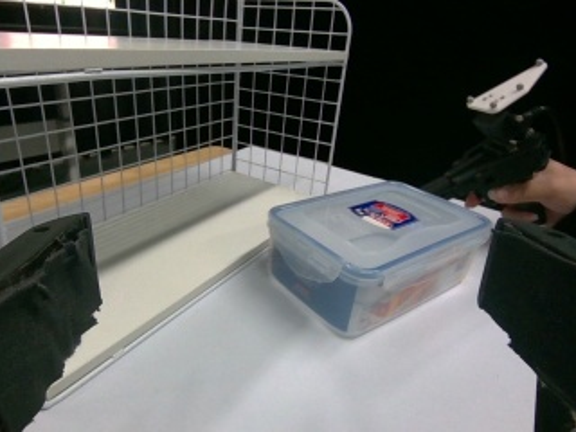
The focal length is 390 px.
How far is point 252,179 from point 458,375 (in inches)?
14.67

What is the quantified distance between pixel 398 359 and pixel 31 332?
28.2 cm

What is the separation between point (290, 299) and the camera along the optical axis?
35.0 centimetres

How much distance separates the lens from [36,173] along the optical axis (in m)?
0.47

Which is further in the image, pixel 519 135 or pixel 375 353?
pixel 519 135

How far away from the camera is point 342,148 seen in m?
0.93

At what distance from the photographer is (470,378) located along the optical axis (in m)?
0.29

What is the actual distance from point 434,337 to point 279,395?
144 mm

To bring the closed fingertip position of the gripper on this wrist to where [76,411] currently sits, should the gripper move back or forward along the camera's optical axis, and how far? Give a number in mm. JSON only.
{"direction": "forward", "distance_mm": 108}

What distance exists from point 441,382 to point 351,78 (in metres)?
0.74

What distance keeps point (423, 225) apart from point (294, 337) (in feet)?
0.50

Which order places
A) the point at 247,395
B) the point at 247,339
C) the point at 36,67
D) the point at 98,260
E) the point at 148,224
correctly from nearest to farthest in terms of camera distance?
1. the point at 36,67
2. the point at 247,395
3. the point at 247,339
4. the point at 98,260
5. the point at 148,224

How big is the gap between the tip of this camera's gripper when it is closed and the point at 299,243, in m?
0.21

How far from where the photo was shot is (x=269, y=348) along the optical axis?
29.2 cm

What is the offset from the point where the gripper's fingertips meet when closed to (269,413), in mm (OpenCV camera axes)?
(-11, 115, 128)

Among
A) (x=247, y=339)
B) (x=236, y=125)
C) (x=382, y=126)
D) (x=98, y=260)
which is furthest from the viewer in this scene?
(x=382, y=126)

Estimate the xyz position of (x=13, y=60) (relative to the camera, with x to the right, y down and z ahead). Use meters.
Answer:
(-0.115, -0.066, 0.153)

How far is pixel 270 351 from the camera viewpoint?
11.36 inches

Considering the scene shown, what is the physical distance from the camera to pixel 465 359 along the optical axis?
1.014ft

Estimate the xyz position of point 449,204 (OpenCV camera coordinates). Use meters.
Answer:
(0.160, -0.012, 0.407)

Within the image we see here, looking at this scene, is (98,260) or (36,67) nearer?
(36,67)

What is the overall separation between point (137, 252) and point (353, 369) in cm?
21.8

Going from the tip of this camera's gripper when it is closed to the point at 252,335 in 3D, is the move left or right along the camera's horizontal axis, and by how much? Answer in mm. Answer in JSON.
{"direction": "left", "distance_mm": 27}

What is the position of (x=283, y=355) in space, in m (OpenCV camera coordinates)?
(-0.004, 0.103, 0.288)

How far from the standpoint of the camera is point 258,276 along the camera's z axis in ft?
1.24

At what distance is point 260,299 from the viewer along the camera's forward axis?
34.4 centimetres

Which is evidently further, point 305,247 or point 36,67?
point 305,247
